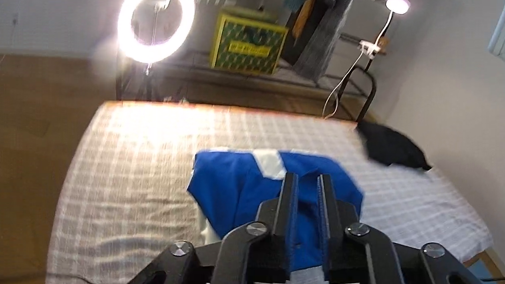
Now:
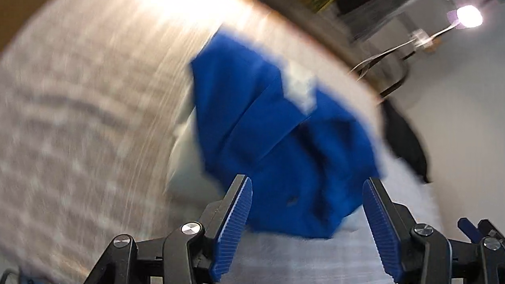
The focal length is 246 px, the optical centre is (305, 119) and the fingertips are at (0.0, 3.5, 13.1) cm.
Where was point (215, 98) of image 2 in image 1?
[215, 202]
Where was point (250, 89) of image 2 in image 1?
[235, 184]
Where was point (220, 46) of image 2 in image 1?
[202, 165]
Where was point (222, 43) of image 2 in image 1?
[203, 161]
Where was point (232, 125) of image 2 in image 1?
[234, 216]
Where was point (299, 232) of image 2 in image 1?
[312, 264]
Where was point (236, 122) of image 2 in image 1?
[235, 212]
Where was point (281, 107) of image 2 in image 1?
[264, 186]
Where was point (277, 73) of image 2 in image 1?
[251, 160]
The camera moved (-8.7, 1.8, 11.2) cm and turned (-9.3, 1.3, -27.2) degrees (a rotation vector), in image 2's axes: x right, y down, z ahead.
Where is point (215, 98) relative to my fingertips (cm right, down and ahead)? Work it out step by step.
In image 1: (215, 202)
Lens distortion: too large to triangulate
Depth: about 26.3 cm
Right of the camera: about -10.1 cm
Down from the camera: about -2.3 cm
From the fingertips = (right, down, depth) - fingertips = (-10.1, -2.3, 26.3) - (0.0, 3.5, 13.1) = (-10.1, -5.8, 13.2) cm
Between the fingers? no
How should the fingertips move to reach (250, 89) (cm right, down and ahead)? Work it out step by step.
In image 1: (235, 184)
Lens distortion: too large to triangulate
Depth: about 29.0 cm
Right of the camera = (x - centre x) * depth / focal length = (250 - 305) * 29.0 / 246 = -6.5 cm
Down from the camera = (y - centre y) * depth / focal length = (89 - 119) * 29.0 / 246 = -3.5 cm
From the fingertips = (right, down, depth) - fingertips = (-6.5, -3.5, 29.0) - (0.0, 3.5, 13.1) = (-6.5, -7.0, 15.9) cm
Between the fingers? no
